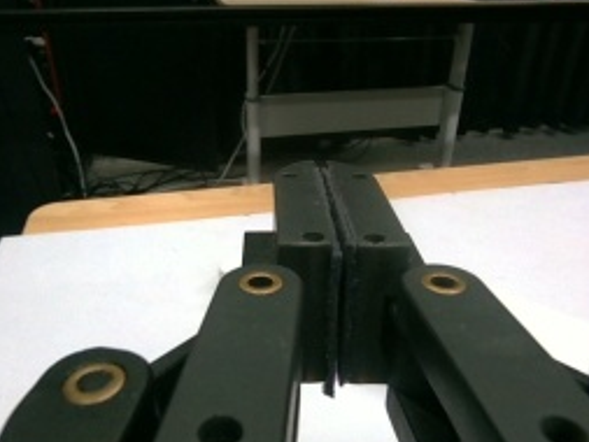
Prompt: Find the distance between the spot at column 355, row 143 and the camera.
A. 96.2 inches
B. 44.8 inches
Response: A. 96.2 inches

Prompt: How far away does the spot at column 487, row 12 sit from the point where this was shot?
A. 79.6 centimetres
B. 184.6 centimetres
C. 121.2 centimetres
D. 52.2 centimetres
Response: C. 121.2 centimetres

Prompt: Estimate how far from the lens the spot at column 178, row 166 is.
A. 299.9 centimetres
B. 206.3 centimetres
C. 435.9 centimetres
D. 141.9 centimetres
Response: B. 206.3 centimetres

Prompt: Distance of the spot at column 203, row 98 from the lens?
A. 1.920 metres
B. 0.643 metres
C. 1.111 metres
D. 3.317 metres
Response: A. 1.920 metres

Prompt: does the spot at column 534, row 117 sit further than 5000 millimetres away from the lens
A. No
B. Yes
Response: A. No

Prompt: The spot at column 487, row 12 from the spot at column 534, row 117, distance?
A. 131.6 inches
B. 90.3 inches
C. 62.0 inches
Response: C. 62.0 inches

